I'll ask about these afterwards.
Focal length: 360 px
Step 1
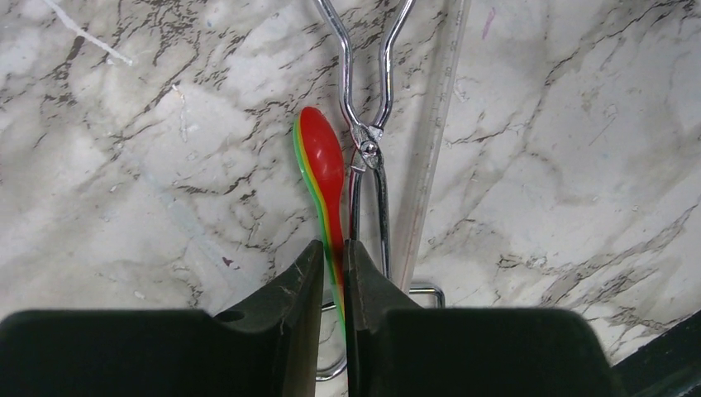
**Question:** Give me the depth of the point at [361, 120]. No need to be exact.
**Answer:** 14 cm

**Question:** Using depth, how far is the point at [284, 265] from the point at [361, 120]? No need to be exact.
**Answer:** 7 cm

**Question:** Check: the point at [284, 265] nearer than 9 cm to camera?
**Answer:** No

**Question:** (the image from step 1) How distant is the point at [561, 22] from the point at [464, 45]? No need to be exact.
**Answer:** 4 cm

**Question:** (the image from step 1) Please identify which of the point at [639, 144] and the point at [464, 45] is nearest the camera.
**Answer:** The point at [464, 45]

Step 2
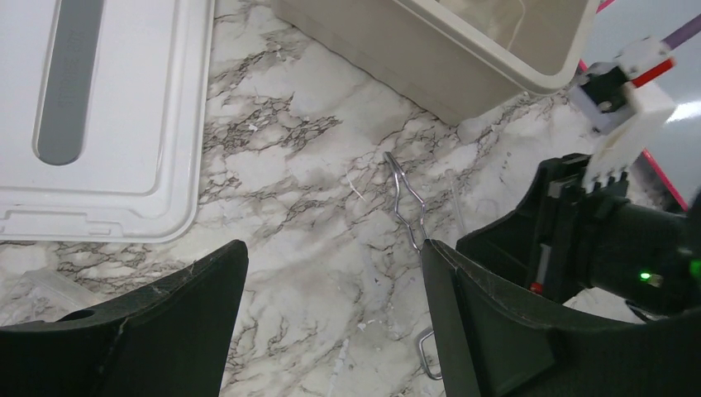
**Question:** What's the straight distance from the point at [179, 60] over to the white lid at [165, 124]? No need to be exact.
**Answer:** 7 cm

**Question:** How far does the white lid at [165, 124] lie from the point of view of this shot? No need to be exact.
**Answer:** 32 cm

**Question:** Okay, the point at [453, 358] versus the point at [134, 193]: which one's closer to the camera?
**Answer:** The point at [453, 358]

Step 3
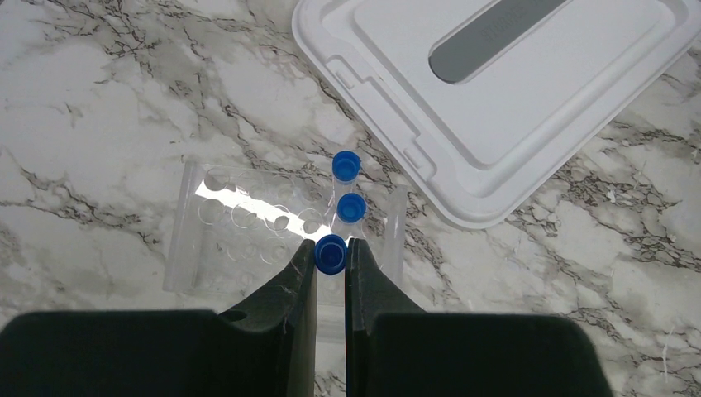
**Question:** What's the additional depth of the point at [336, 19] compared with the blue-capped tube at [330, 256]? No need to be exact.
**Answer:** 13 cm

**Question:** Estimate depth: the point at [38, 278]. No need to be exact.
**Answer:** 22 cm

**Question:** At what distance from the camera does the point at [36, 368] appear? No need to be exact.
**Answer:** 3 cm

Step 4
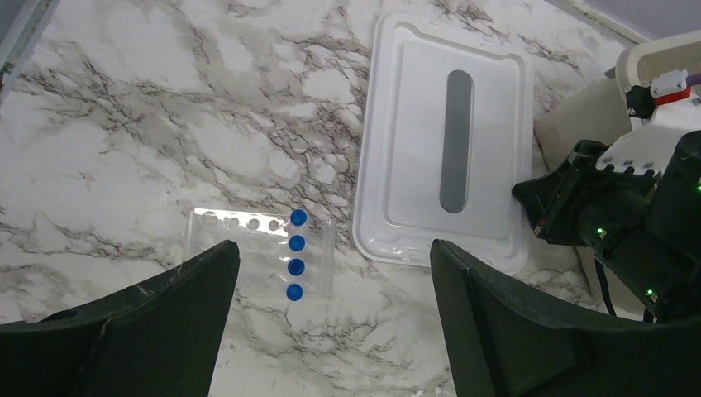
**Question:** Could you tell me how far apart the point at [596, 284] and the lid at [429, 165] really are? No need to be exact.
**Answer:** 25 cm

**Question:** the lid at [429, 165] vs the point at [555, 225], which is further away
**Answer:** The lid at [429, 165]

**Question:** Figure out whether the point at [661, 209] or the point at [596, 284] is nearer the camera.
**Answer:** The point at [661, 209]

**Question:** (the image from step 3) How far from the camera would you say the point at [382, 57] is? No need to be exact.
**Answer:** 26 cm

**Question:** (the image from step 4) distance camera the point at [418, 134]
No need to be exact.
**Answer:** 40 cm

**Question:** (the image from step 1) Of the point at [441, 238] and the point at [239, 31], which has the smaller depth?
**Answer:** The point at [239, 31]

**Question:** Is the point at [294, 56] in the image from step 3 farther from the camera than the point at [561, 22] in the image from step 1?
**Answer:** Yes

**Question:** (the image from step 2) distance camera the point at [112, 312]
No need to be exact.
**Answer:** 7 cm

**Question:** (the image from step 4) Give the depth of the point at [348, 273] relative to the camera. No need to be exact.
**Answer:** 37 cm

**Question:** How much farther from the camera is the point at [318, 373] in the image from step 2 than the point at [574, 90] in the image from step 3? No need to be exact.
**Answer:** 6 cm

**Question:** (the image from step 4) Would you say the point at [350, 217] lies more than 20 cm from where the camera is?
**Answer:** Yes

